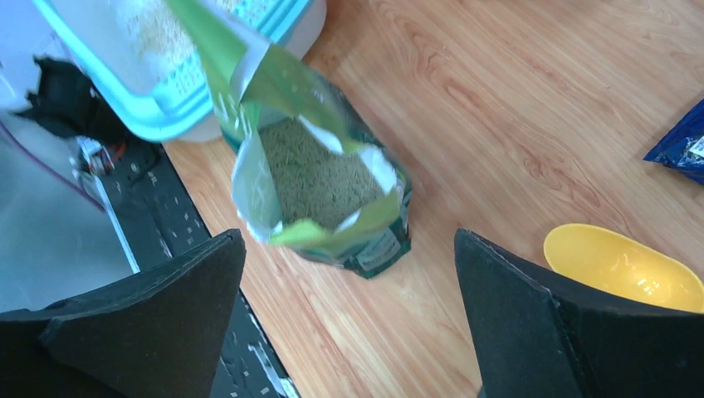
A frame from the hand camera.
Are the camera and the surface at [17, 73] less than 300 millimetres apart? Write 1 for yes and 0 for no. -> 0
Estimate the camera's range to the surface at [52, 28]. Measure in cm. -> 48.0 centimetres.
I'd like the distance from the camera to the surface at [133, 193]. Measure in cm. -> 53.8 centimetres.
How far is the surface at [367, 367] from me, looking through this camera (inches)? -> 15.3 inches.
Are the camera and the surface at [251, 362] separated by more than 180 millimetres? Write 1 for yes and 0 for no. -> 1
